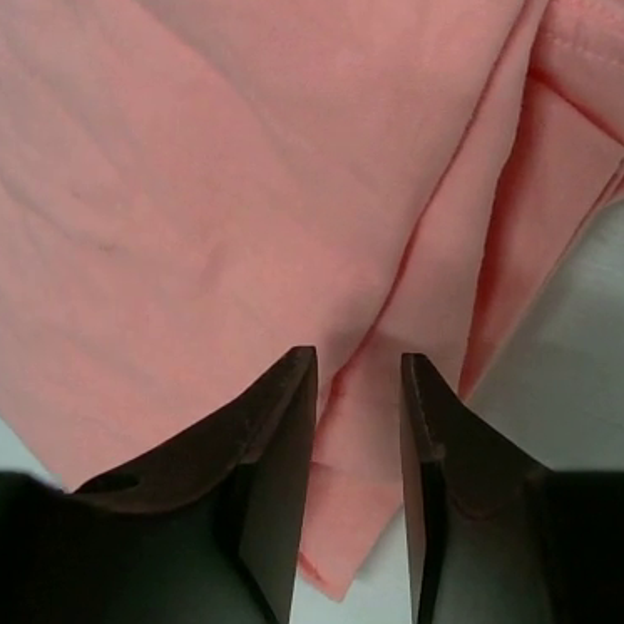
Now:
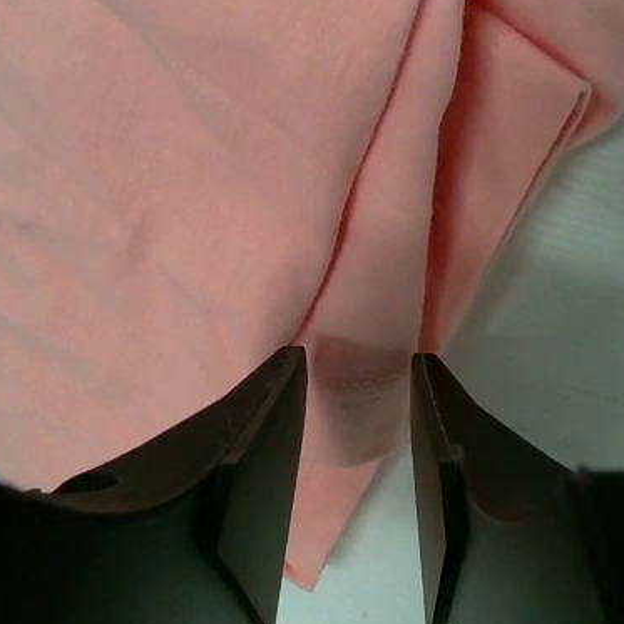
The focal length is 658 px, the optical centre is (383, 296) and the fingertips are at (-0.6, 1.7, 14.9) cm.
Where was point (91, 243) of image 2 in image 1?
[168, 266]
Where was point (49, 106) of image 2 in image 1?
[139, 144]
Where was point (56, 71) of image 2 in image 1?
[155, 115]
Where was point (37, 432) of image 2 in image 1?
[97, 438]
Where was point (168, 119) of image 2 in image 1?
[249, 162]
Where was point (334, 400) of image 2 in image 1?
[383, 419]
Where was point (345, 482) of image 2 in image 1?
[379, 499]
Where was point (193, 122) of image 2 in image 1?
[272, 166]
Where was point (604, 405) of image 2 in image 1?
out of view
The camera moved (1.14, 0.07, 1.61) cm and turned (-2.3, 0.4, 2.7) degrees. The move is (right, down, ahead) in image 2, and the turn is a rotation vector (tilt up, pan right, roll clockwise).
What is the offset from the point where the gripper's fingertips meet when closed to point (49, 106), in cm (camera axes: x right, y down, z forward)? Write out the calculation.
Match in image 1: (139, 144)
Lens distortion: small
With the camera's turn undone = (139, 144) rotated by (2.3, -0.4, -2.7) degrees = (124, 127)
Parallax in x = 124 - 49 = 75 px
Pixels from centre = 124 - 383 = -259 px
Depth = (focal length · move right - pixels from centre · move ahead) / parallax = (658 · 1.14 - (-259) · 1.61) / 75 = (750.12 - (-416.99)) / 75 = 1167.11 / 75 = 15.6 cm
Right of the camera = (x - centre x) · depth / focal length = (49 - 383) · 15.6 / 658 = -7.9 cm
Down from the camera = (y - centre y) · depth / focal length = (106 - 296) · 15.6 / 658 = -4.5 cm
From the fingertips = (right, down, depth) - fingertips = (-7.9, -4.5, 15.6) - (-0.6, 1.7, 14.9) = (-7.3, -6.2, 0.7) cm
Would closing now pinch that exact spot? no
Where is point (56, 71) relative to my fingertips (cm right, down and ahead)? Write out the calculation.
Match in image 1: (155, 115)
Lens distortion: small
With the camera's turn undone = (155, 115) rotated by (2.3, -0.4, -2.7) degrees = (138, 97)
Parallax in x = 138 - 56 = 82 px
Pixels from centre = 138 - 383 = -245 px
Depth = (focal length · move right - pixels from centre · move ahead) / parallax = (658 · 1.14 - (-245) · 1.61) / 82 = (750.12 - (-394.45)) / 82 = 1144.57 / 82 = 14.0 cm
Right of the camera = (x - centre x) · depth / focal length = (56 - 383) · 14.0 / 658 = -7.0 cm
Down from the camera = (y - centre y) · depth / focal length = (71 - 296) · 14.0 / 658 = -4.8 cm
From the fingertips = (right, down, depth) - fingertips = (-7.0, -4.8, 14.0) - (-0.6, 1.7, 14.9) = (-6.4, -6.5, -0.9) cm
Would closing now pinch that exact spot? no
